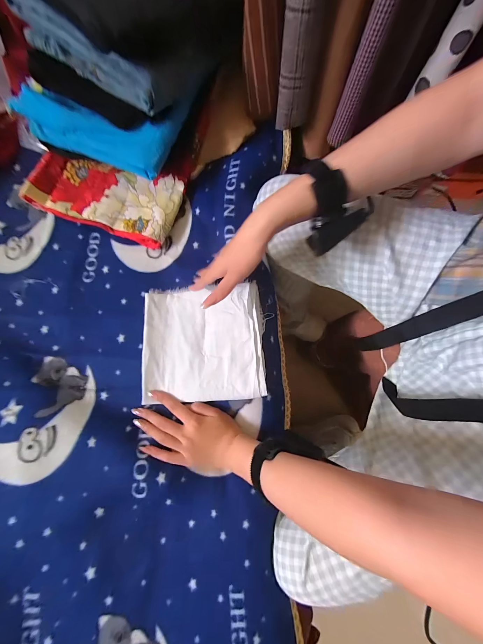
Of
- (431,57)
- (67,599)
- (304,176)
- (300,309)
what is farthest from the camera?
(300,309)

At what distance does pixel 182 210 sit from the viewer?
0.48 m

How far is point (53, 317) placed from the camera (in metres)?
0.43

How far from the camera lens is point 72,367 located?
0.41m

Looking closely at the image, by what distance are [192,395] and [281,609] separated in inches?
12.50

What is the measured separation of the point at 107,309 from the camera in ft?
1.45

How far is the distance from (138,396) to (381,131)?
0.47 meters

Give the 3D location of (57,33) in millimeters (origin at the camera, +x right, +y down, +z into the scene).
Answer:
(-244, -383, 326)

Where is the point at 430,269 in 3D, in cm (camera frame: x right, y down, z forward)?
(26.4, -7.4, 34.3)

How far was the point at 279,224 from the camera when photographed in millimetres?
280

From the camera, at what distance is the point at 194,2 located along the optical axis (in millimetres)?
391

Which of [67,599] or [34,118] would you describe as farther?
[34,118]

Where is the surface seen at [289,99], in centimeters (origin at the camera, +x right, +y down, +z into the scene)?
(7.9, -36.4, 40.1)

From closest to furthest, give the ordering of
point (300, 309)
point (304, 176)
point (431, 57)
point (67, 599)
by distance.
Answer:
point (304, 176), point (67, 599), point (431, 57), point (300, 309)

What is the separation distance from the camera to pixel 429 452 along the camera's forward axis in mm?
324

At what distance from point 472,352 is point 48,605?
64.3 centimetres

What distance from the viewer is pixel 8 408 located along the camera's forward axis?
36.1cm

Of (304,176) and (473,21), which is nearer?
(304,176)

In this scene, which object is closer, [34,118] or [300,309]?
[34,118]

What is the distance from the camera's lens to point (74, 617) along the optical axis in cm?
31.9

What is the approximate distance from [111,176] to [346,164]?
446 mm

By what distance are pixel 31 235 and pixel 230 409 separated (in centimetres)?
50.0

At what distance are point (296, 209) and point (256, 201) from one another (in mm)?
191
